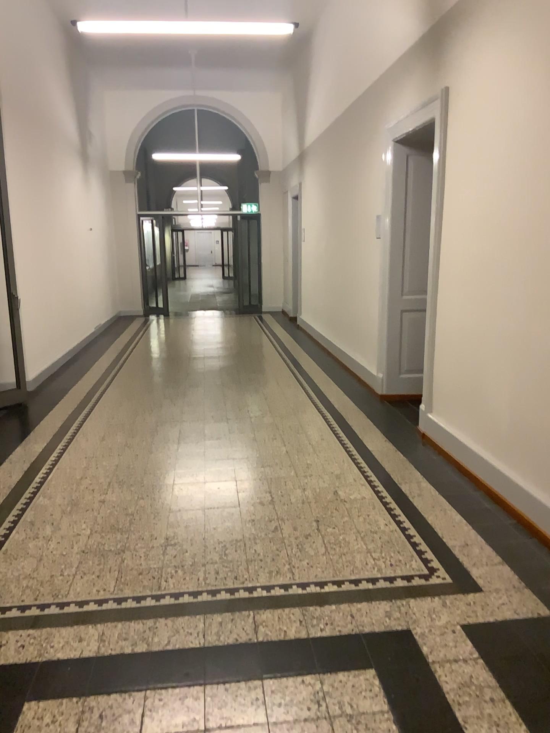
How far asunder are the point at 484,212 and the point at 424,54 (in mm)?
1727

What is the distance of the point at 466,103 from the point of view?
3.85m

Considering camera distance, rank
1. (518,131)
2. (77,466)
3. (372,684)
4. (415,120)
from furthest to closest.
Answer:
1. (415,120)
2. (77,466)
3. (518,131)
4. (372,684)

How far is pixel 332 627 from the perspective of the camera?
2.39 m

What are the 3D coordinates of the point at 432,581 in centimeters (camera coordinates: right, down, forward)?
(70, 99, 269)

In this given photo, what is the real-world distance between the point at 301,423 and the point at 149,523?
1935mm

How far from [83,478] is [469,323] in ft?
8.76

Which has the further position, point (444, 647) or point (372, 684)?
point (444, 647)

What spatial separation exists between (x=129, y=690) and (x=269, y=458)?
88.9 inches

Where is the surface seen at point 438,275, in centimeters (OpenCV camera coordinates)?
(119, -60, 440)

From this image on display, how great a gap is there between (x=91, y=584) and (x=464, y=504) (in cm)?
203

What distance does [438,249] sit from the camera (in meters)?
4.39

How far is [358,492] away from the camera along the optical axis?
3.64 metres

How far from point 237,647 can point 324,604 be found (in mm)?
433

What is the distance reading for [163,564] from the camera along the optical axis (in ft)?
9.37

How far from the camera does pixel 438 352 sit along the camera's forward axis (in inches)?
175

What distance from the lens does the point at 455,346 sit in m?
4.16

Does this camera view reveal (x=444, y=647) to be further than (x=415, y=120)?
No

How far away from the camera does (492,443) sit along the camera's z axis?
361cm

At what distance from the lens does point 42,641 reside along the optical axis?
2.31 meters

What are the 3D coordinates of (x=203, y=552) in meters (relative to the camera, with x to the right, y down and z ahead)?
(-0.34, 0.95, 2.96)

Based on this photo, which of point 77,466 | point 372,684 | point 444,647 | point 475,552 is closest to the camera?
point 372,684
